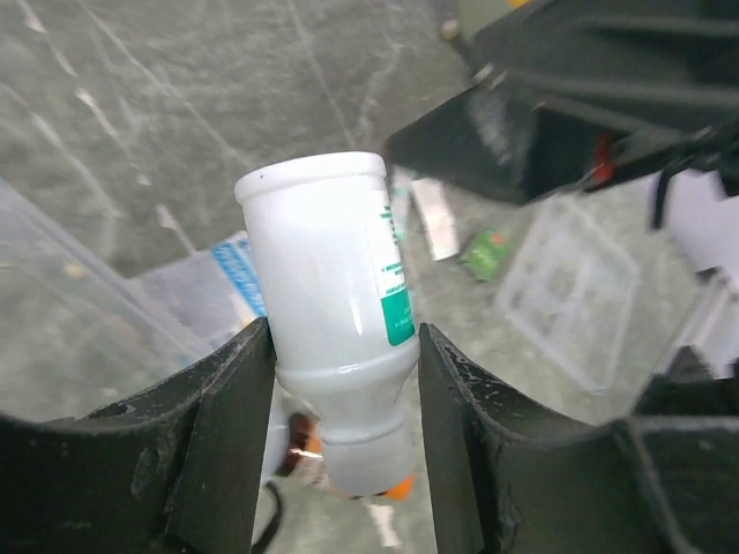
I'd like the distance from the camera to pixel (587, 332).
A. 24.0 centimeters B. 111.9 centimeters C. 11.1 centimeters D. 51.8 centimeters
D

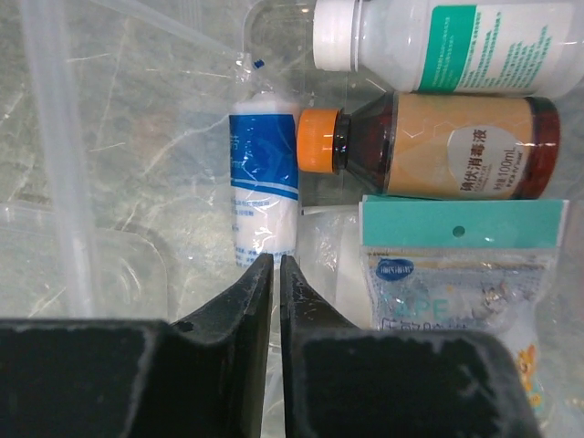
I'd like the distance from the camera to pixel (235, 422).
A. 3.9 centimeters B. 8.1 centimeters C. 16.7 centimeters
B

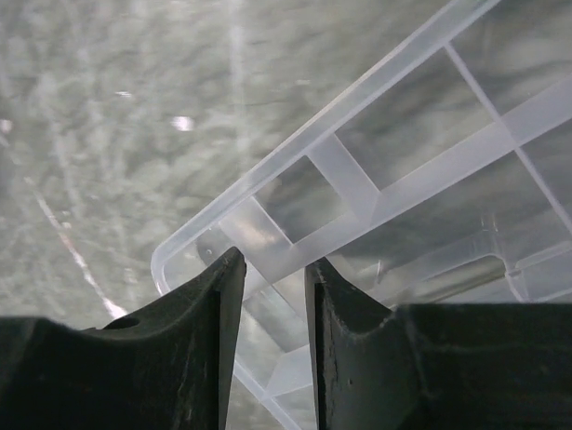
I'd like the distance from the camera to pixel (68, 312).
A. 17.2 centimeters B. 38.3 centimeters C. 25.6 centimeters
C

